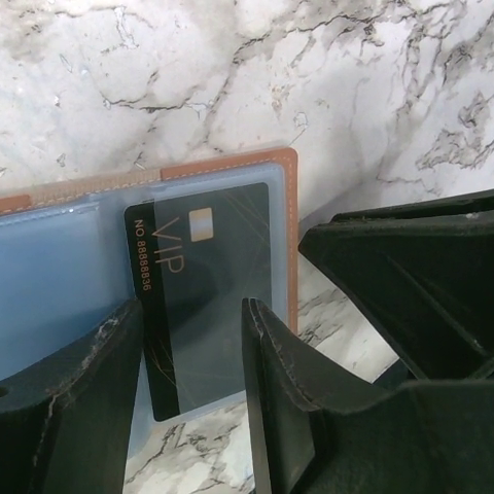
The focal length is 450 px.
Along the approach direction, how far must the gripper still advance to reach the black credit card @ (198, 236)?

23mm in the pointing direction.

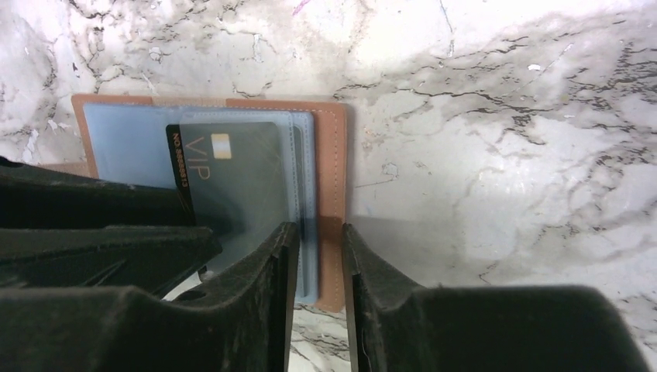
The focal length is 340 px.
Along the approach direction, how far must the gripper still advance to reach the brown card holder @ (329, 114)?

33mm in the pointing direction.

